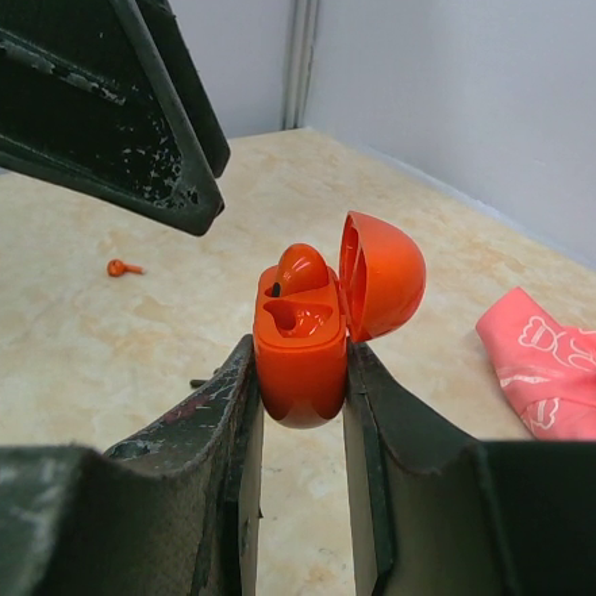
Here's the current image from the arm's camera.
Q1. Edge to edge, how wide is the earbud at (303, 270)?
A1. about 13 millimetres

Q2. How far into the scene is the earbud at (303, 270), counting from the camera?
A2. about 134 millimetres

